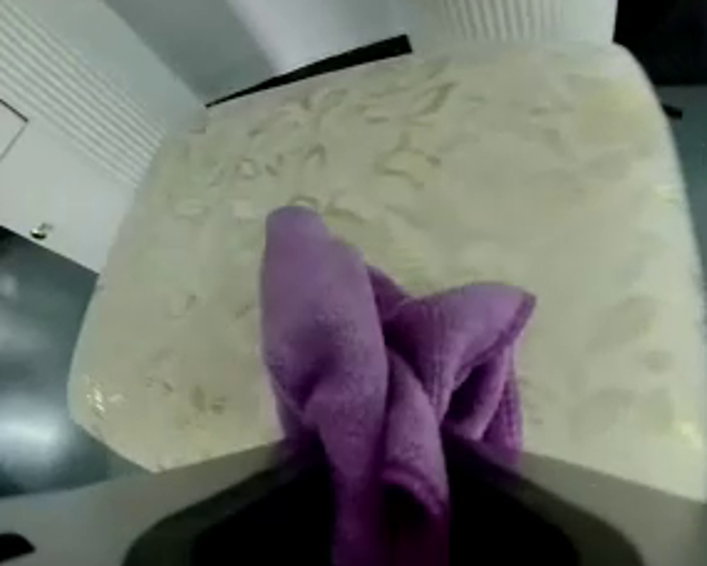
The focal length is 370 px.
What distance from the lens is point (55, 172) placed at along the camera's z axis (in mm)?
457

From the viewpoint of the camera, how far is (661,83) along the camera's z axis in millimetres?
504

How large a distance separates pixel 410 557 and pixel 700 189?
0.670 m

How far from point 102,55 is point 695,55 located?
96.6 centimetres

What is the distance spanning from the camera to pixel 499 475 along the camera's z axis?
0.079 metres

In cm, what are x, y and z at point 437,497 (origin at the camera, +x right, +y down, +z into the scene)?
(2.0, 5.4, 8.5)

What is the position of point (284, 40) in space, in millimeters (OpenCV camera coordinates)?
(-166, -547, 752)

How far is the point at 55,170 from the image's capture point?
17.90 inches

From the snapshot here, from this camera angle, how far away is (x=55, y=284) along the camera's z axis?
4.484 feet

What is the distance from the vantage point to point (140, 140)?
538 millimetres

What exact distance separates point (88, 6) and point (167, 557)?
26.60 inches

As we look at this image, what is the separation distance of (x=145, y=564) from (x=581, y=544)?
0.234 ft

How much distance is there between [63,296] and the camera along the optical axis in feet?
4.383

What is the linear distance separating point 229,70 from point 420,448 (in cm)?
98.5

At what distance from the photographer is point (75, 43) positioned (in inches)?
15.74

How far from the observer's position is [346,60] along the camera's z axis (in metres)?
0.802

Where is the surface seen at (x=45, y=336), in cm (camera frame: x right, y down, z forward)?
(-129.9, 23.6, 135.2)
